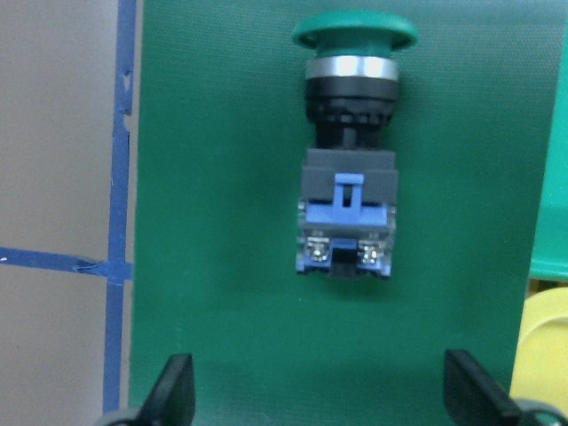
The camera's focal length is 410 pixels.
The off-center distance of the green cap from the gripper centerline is 11 millimetres to the right.
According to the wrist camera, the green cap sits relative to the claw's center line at 115 millimetres up.
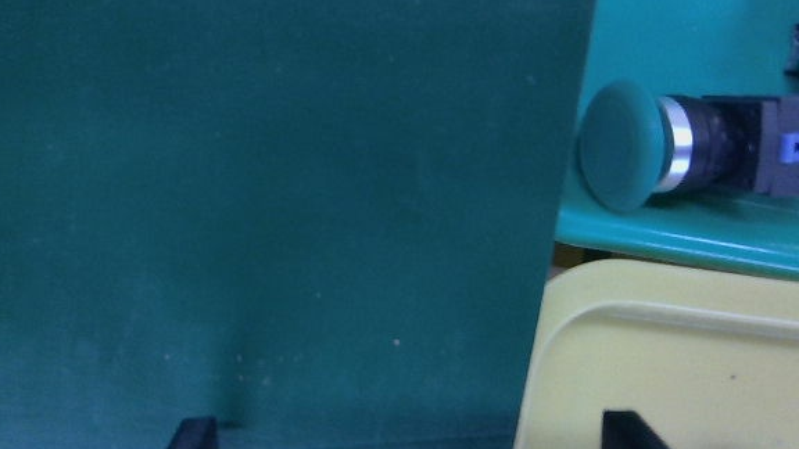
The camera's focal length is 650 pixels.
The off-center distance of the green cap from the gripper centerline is 64 millimetres to the right.
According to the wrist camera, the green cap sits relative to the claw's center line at 74 millimetres up.
